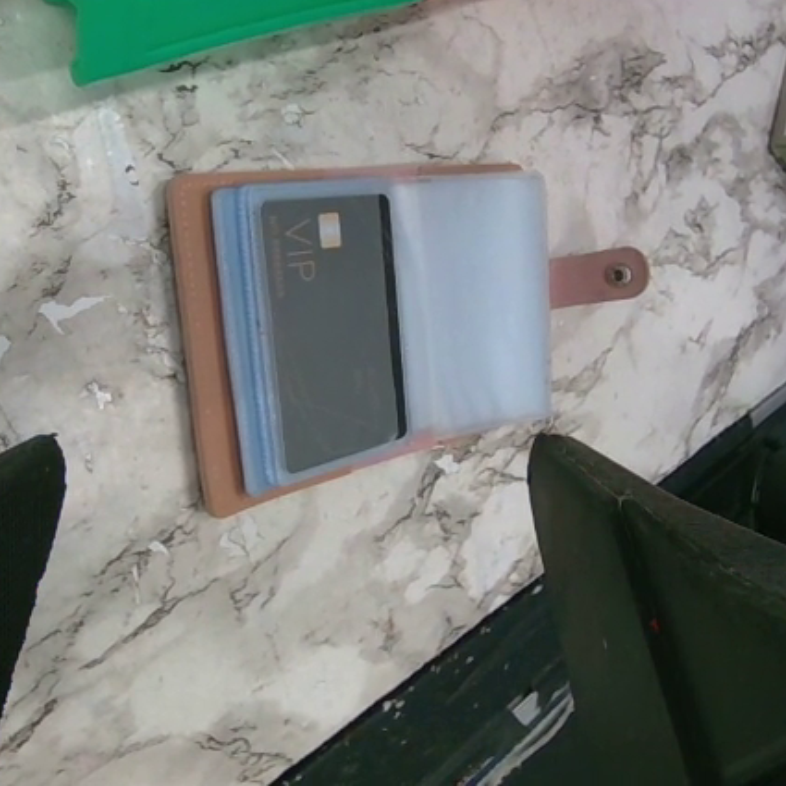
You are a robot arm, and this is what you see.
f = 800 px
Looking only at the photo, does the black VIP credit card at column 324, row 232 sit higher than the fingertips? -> yes
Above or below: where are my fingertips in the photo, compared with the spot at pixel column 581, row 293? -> below
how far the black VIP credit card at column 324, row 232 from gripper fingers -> approx. 124 mm
